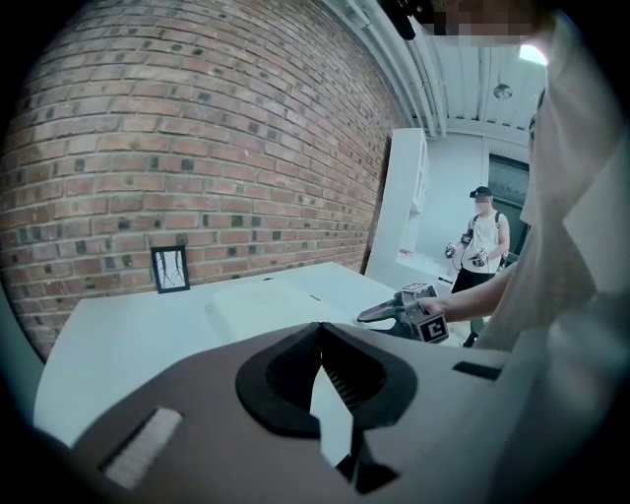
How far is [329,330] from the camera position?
98 millimetres

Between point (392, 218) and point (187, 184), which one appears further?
point (392, 218)

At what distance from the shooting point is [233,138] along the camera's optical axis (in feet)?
1.320

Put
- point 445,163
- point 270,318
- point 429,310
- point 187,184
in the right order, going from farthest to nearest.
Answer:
point 445,163
point 187,184
point 270,318
point 429,310

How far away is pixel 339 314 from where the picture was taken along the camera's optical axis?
0.365m

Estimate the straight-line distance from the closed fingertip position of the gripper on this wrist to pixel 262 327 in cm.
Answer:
23.0

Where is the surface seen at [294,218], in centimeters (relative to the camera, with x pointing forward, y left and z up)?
(70.4, 11.1, 15.4)

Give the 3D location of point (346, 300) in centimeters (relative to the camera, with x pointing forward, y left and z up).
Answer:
(55.5, -10.9, -19.8)

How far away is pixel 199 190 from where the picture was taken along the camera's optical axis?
38.8 cm

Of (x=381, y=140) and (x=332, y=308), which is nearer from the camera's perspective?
(x=332, y=308)

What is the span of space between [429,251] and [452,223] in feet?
1.729

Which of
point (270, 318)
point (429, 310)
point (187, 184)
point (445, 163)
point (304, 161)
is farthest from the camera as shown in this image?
point (445, 163)

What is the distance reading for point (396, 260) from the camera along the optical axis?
119.1cm

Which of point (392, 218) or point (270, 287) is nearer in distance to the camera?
point (270, 287)

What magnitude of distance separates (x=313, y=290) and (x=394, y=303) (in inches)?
13.39

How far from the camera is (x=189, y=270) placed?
1.404ft

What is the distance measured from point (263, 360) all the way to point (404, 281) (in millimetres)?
1350

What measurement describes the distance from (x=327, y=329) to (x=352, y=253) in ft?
3.825

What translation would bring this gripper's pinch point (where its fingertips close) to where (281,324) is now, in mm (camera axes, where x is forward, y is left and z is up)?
(184, 86, -106)

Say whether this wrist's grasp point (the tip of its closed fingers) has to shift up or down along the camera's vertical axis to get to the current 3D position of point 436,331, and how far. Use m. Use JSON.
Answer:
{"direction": "down", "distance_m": 0.094}

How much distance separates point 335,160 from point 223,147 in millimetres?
587

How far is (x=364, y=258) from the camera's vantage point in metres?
1.448

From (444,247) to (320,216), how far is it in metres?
2.071

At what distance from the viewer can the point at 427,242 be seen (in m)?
1.931

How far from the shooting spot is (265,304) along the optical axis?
1.144ft

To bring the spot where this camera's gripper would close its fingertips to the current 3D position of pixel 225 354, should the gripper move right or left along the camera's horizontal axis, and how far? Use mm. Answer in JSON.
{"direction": "left", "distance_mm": 55}

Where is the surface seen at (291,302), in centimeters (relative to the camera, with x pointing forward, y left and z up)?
(37.8, 6.9, -14.0)
